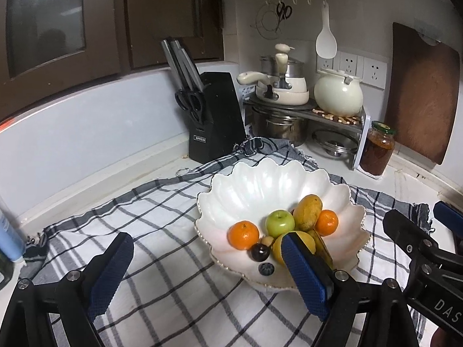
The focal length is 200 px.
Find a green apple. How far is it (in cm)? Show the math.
Position in the image: (280, 222)
Endpoints: (265, 229), (293, 216)
Size in the image = √((293 - 265)² + (229 - 216)²) = 31 px
True size ≈ 4.8 cm
Distance from the camera = focal length · true size / size in the image = 200 · 4.8 / 31 = 31.0 cm
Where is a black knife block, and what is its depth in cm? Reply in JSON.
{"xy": [214, 117], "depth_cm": 46.8}
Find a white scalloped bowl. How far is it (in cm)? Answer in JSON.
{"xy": [262, 186], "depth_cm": 40.2}
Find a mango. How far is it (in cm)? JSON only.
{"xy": [308, 208], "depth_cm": 29.6}
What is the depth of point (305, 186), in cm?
38.3
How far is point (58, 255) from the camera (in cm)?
30.1
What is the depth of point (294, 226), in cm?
29.7
